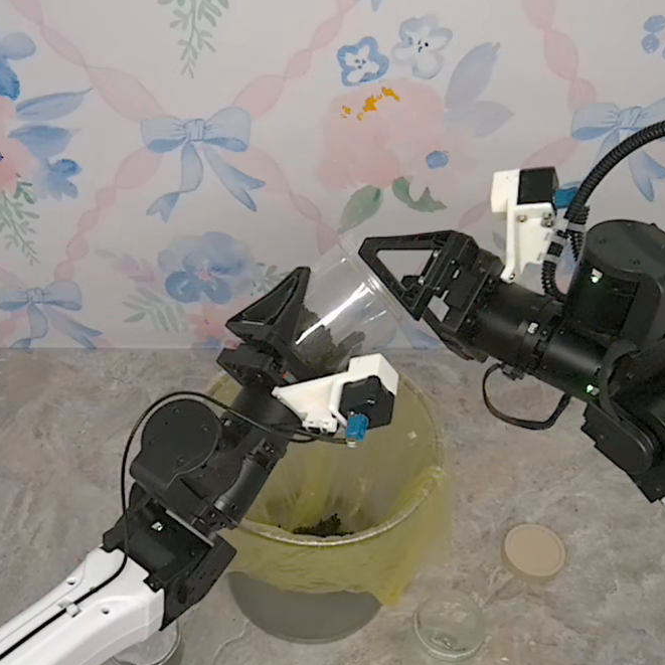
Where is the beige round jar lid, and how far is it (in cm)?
(534, 550), 99.4 cm
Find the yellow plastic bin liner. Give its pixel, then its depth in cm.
(345, 519), 96.8 cm
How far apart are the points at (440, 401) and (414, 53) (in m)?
0.50
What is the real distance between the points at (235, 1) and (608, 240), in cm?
60.5
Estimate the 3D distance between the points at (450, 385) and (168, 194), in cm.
52.0
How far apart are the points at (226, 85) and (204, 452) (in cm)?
62.3
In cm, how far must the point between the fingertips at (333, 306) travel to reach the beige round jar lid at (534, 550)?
52.4
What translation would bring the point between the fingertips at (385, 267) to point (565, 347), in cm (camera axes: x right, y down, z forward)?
11.4, 7.8, -9.7
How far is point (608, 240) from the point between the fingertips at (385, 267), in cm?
19.4
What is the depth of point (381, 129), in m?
0.98
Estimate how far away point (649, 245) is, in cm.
46.9
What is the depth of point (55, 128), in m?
0.98
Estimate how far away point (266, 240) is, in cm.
110.8
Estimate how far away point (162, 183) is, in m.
1.04
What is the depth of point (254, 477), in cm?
58.7
